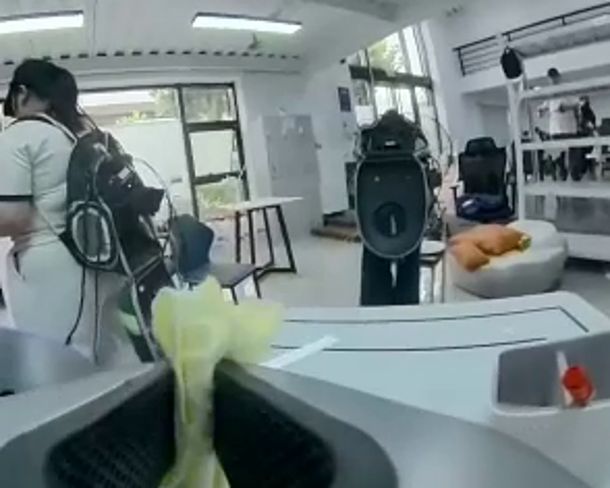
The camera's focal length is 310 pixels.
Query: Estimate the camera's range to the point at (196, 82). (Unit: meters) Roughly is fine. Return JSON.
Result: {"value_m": 3.7}
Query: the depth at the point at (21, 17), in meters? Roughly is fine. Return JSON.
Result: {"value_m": 1.3}
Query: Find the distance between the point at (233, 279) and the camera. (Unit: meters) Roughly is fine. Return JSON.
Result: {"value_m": 1.9}
